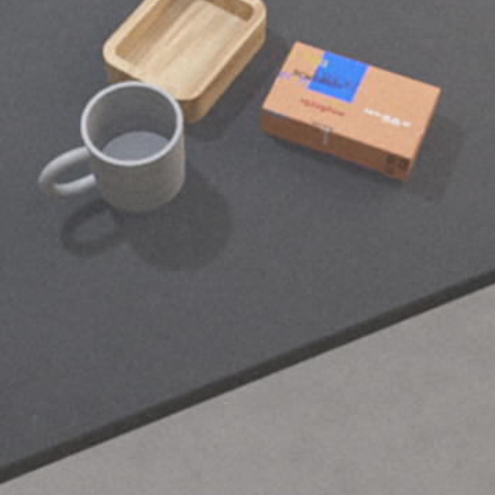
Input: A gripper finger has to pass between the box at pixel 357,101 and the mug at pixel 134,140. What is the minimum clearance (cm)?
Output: 6.7 cm
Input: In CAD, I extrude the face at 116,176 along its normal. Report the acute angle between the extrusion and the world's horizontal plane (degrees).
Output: 1 degree
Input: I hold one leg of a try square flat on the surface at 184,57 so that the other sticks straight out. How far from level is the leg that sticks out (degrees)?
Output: 90 degrees
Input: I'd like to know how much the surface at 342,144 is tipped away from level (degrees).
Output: 90 degrees
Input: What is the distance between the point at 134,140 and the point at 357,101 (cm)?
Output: 17.6 cm
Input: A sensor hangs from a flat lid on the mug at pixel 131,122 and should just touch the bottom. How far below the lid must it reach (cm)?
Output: 6.0 cm
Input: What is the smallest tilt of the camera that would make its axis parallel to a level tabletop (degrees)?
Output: 62 degrees
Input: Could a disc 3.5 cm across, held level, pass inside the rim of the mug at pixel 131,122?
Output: yep
